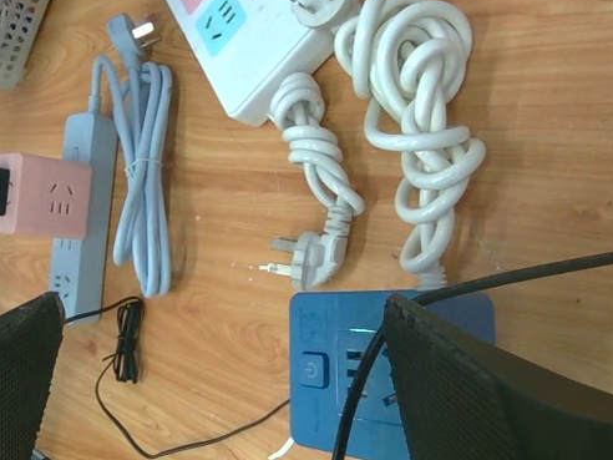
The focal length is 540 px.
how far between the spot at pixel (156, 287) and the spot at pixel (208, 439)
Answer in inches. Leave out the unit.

4.2

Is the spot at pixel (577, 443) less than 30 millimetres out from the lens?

No.

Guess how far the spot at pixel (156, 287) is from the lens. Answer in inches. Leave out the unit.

14.1

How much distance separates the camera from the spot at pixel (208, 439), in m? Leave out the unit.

0.352

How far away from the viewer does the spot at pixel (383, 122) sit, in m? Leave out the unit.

0.299

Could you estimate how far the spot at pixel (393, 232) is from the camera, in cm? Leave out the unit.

29.1

